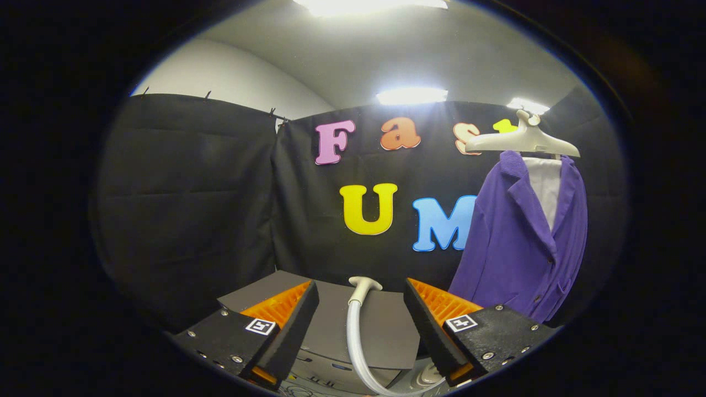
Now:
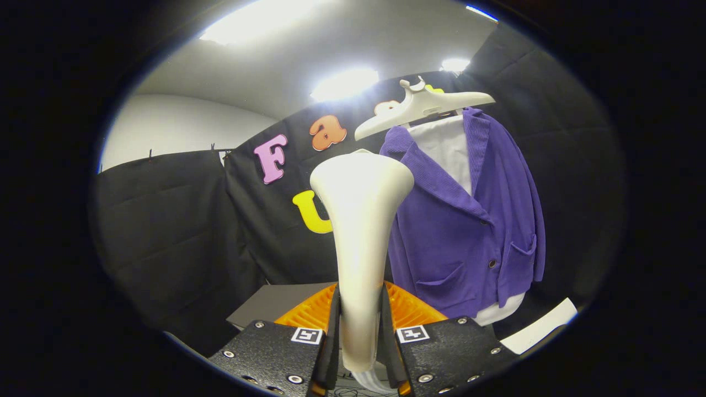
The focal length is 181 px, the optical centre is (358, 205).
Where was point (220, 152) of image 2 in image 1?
[278, 119]
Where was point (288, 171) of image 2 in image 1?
[345, 159]
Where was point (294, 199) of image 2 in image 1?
[342, 190]
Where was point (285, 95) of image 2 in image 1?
[355, 87]
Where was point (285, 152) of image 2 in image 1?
[349, 139]
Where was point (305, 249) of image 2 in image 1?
[332, 244]
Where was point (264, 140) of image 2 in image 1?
[330, 120]
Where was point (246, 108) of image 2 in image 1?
[313, 88]
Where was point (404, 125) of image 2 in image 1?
[517, 153]
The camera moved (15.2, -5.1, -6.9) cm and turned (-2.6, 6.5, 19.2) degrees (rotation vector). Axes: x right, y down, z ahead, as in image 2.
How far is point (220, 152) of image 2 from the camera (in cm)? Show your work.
Same point in image 1: (278, 119)
Lens distortion: too large to triangulate
Estimated depth ~ 109.4 cm
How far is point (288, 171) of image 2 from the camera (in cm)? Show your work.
Same point in image 1: (345, 159)
Lens distortion: too large to triangulate
Estimated depth ~ 101.4 cm
